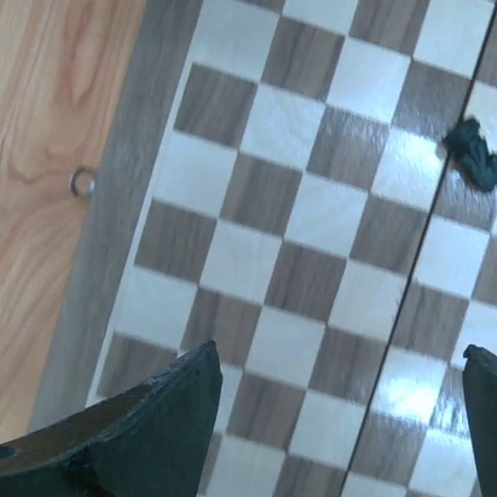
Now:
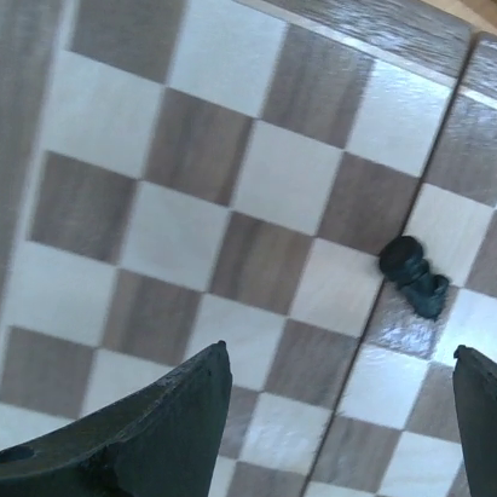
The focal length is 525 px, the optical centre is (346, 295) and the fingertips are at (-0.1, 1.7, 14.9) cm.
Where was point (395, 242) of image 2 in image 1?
[454, 129]
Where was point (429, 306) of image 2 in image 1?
[487, 177]
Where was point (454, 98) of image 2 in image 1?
[494, 17]
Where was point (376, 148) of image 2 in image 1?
[436, 56]
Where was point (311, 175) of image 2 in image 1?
[386, 77]
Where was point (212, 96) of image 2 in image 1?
[312, 20]
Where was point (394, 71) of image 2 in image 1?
out of view
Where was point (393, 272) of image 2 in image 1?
[455, 141]
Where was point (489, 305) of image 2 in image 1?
out of view
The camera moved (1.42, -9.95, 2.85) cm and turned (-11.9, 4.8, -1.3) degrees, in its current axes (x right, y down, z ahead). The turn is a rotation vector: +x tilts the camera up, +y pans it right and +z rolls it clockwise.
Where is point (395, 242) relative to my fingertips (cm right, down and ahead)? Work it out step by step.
Same point in image 1: (454, 129)
Lens distortion: small
With the camera's turn undone = (454, 129) rotated by (11.9, -4.8, 1.3) degrees = (422, 5)
Disparity in y = 5 − 242 = -237 px
Pixels from centre = 5 − 295 = -290 px
Depth = (focal length × move down − pixels from centre × move ahead) ÷ disparity = (525 × (-9.95) − (-290) × 2.85) ÷ (-237) = (-5223.75 − (-826.5)) ÷ (-237) = -4397.25 ÷ (-237) = 18.6 cm
Right of the camera = (x − centre x) × depth ÷ focal length = (395 − 346) × 18.6 ÷ 525 = 1.7 cm
Down from the camera = (y − centre y) × depth ÷ focal length = (242 − 295) × 18.6 ÷ 525 = -1.9 cm
From the fingertips = (right, down, depth) − fingertips = (1.7, -1.9, 18.6) − (-0.1, 1.7, 14.9) = (1.8, -3.6, 3.7) cm
Between the fingers? no
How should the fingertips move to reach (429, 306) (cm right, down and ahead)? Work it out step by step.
Same point in image 1: (487, 177)
Lens distortion: small
With the camera's turn undone = (487, 177) rotated by (11.9, -4.8, 1.3) degrees = (453, 62)
Disparity in y = 62 − 306 = -244 px
Pixels from centre = 62 − 295 = -233 px
Depth = (focal length × move down − pixels from centre × move ahead) ÷ disparity = (525 × (-9.95) − (-233) × 2.85) ÷ (-244) = (-5223.75 − (-664.05)) ÷ (-244) = -4559.7 ÷ (-244) = 18.7 cm
Right of the camera = (x − centre x) × depth ÷ focal length = (429 − 346) × 18.7 ÷ 525 = 3.0 cm
Down from the camera = (y − centre y) × depth ÷ focal length = (306 − 295) × 18.7 ÷ 525 = 0.4 cm
From the fingertips = (right, down, depth) − fingertips = (3.0, 0.4, 18.7) − (-0.1, 1.7, 14.9) = (3.1, -1.3, 3.8) cm
Between the fingers? no
